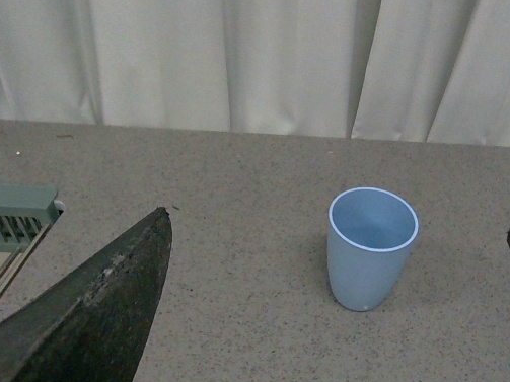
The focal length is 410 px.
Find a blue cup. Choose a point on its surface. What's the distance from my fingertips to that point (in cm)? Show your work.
Where the fingertips would meet: at (340, 222), depth: about 10.2 cm
Blue cup: at (373, 223), depth: about 40.4 cm
Forward = object depth - fingertip depth = 40.4 - 10.2 = 30.2 cm
Right of the fingertips: about 6.4 cm
Down from the fingertips: about 5.6 cm
Straight-line distance = sqrt(forward^2 + right^2 + down^2) = sqrt(30.2^2 + 6.4^2 + 5.6^2) = 31.4 cm
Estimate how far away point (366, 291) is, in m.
0.361
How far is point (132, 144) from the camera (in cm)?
61.2
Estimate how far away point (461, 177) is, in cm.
58.7
